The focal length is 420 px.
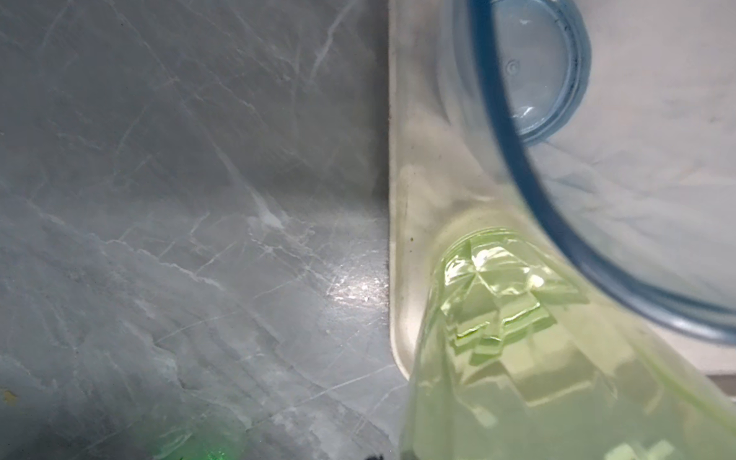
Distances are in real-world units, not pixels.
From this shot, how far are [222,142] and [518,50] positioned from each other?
131mm

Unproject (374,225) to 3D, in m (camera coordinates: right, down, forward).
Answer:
(0.003, -0.001, 0.194)

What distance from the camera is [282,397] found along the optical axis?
219 millimetres

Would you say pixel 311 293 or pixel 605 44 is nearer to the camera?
pixel 605 44

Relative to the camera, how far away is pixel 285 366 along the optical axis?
21.4 cm

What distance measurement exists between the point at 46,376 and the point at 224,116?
157 mm

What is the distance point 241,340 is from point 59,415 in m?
0.106

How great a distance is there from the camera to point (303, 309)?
0.206 m

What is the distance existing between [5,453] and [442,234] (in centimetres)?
25.7

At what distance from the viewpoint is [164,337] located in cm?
21.4

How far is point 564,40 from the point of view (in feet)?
0.548

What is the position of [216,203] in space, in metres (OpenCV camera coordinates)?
(-0.068, -0.011, 0.196)

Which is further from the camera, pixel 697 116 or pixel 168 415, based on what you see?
pixel 168 415

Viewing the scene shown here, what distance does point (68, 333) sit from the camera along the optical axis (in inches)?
8.50

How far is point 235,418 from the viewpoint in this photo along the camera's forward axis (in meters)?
0.223

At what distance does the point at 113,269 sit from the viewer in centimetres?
20.6

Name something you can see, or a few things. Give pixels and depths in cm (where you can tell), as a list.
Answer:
- pale blue glass (536, 61)
- green glass (536, 416)
- pale pink tray (422, 154): 18.2 cm
